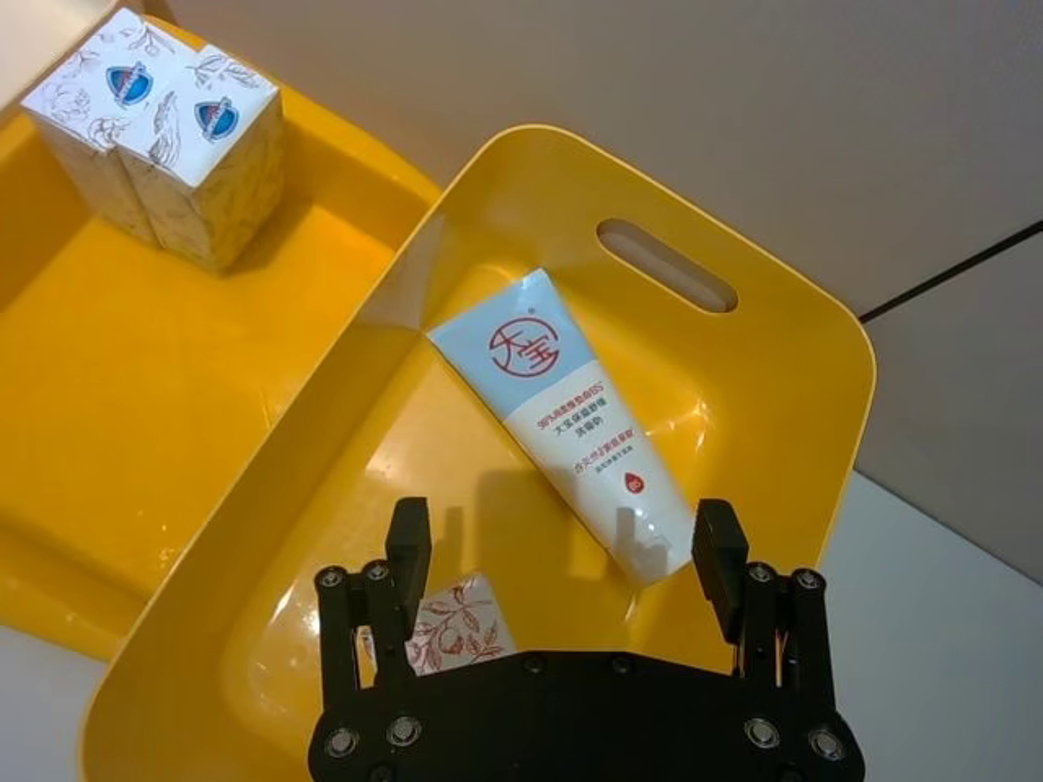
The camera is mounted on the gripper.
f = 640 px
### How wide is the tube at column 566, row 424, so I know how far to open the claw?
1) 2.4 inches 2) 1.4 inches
1

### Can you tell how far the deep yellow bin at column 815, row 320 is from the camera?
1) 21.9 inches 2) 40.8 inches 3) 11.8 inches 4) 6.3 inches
3

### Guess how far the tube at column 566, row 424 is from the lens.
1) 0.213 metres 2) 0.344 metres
2

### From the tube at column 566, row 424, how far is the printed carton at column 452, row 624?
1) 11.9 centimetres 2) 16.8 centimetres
1

